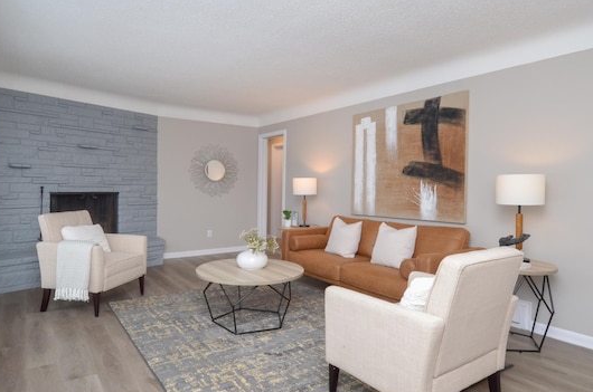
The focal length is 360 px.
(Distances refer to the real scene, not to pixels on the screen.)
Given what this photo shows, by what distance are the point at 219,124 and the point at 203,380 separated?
178 inches

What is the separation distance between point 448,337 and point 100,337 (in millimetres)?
2480

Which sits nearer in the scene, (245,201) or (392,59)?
(392,59)

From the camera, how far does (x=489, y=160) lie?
3371 mm

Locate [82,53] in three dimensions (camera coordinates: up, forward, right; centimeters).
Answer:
(136, 339, -203)

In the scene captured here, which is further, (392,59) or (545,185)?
(392,59)

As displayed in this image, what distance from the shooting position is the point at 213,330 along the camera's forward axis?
2.92 metres

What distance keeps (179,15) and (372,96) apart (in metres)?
2.52

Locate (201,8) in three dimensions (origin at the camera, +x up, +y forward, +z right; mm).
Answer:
(1316, 2518, -662)

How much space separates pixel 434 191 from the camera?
3.76 metres

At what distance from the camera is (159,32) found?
292 centimetres

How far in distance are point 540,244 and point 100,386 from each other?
11.0 feet

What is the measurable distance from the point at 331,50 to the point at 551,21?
167 cm

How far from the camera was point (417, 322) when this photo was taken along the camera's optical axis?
155 centimetres

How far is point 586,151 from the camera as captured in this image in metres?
2.80

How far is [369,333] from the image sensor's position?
174cm

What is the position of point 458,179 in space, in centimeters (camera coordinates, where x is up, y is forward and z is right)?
(17, 357, 157)

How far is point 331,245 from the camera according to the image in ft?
13.8

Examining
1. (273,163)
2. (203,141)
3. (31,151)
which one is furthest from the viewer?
(273,163)

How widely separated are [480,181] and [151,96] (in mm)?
4204

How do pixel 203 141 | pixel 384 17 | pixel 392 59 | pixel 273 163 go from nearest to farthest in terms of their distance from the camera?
pixel 384 17 < pixel 392 59 < pixel 203 141 < pixel 273 163

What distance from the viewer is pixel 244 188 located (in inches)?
250

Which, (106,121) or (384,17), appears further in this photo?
(106,121)
